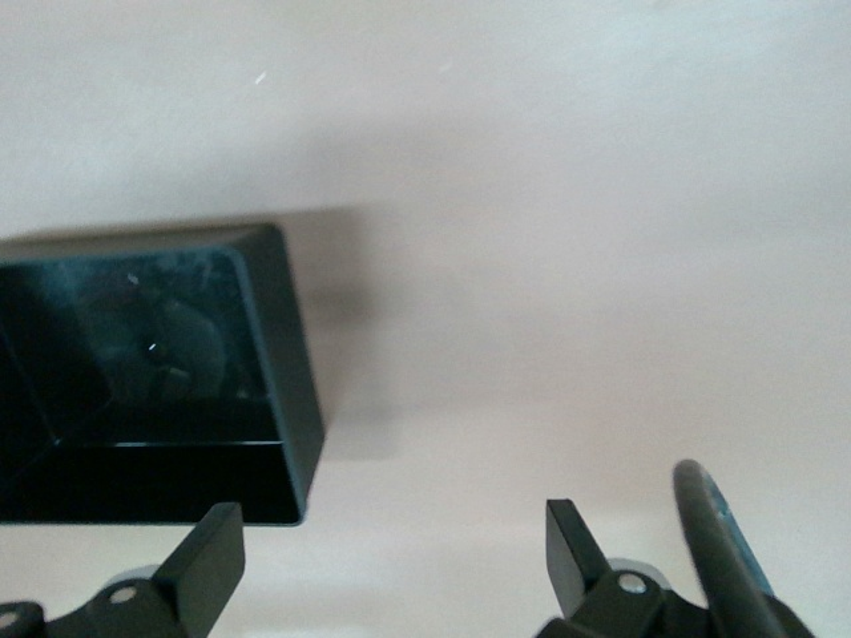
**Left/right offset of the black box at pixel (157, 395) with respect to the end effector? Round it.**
The lateral shift required before the jaws line up with the black box at pixel (157, 395) is 24 cm left.

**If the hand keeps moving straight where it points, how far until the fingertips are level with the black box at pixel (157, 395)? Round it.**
Ignoring sideways offset, the black box at pixel (157, 395) is ahead of the fingertips along the gripper's pointing direction by 32 cm.

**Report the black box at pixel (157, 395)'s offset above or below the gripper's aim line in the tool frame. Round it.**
The up/down offset of the black box at pixel (157, 395) from the tool axis, in the tool frame, is 5 cm down.

